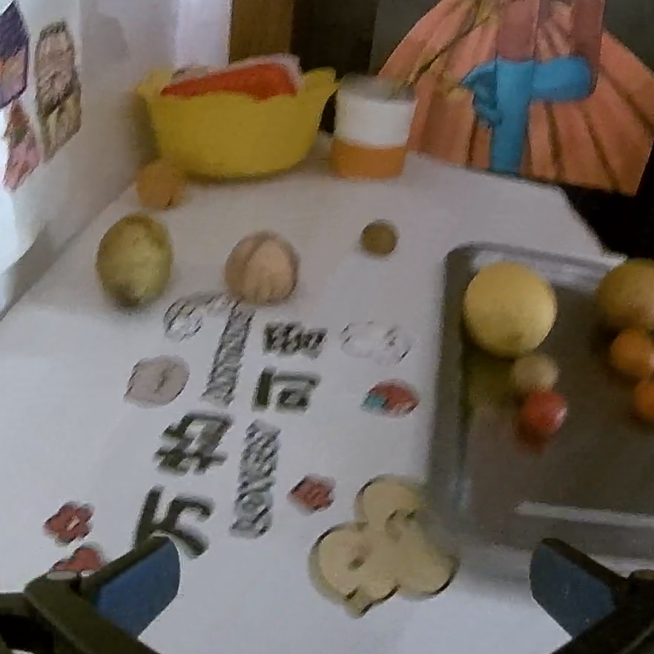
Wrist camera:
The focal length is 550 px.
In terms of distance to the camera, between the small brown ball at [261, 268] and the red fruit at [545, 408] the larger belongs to the small brown ball.
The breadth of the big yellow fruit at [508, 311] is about 5.6 cm.
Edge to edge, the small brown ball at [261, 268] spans 4.6 cm.
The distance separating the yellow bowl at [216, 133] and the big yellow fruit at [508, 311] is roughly 32.2 cm.
